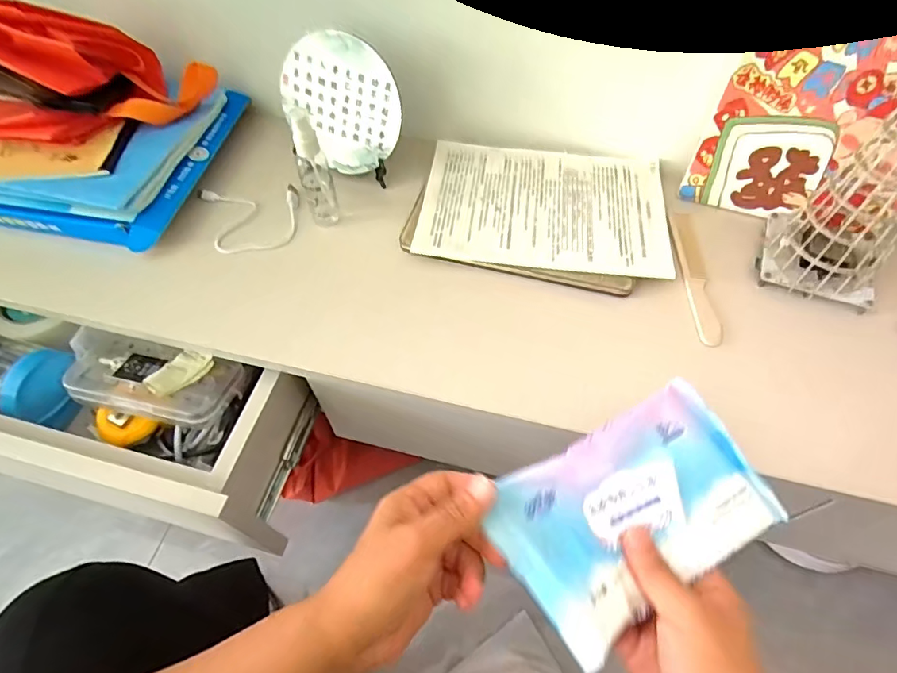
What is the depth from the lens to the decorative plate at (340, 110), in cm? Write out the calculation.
Opposite edges: (340, 31), (340, 173)
Actual span across the line of sight ≈ 15.3 cm
Span in the image = 173 − 31 = 142 px
Focal length ≈ 500 px
Distance = focal length × actual span / span in the image = 500 × 15.3 / 142 = 53.9 cm
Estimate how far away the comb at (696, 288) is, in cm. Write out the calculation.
Opposite edges: (676, 213), (713, 347)
Actual span across the line of sight ≈ 14.2 cm
Span in the image = √((713 − 676)² + (347 − 213)²) = 139 px
Distance = focal length × actual span / span in the image = 500 × 14.2 / 139 = 51.1 cm
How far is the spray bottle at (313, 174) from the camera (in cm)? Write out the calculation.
Opposite edges: (295, 106), (329, 225)
Actual span across the line of sight ≈ 12.5 cm
Span in the image = √((329 − 295)² + (225 − 106)²) = 124 px
Distance = focal length × actual span / span in the image = 500 × 12.5 / 124 = 50.4 cm
